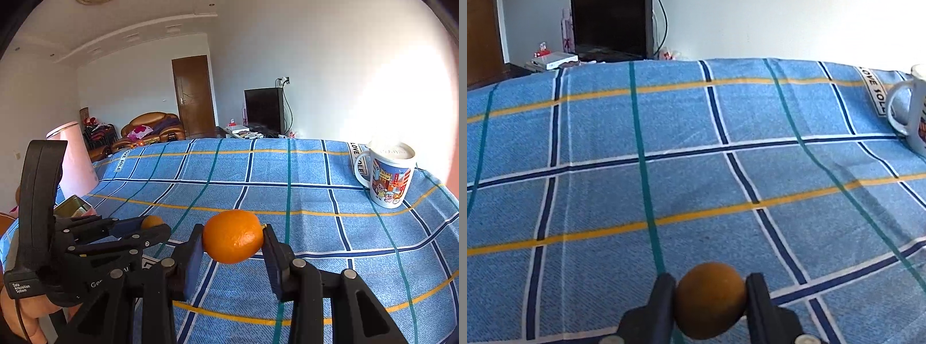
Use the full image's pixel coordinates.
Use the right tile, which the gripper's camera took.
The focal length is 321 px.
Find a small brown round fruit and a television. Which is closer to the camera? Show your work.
Small brown round fruit: at (710, 300), depth: about 10.3 cm
Television: at (612, 17), depth: about 142.2 cm
Compare the depths: 10.3 < 142.2
Answer: small brown round fruit
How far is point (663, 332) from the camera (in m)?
0.088
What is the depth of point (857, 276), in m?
0.181
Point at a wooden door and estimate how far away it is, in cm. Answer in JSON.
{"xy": [468, 6], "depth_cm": 247.5}
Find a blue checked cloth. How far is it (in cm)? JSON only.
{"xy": [614, 184], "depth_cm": 24.2}
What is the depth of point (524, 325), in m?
0.143
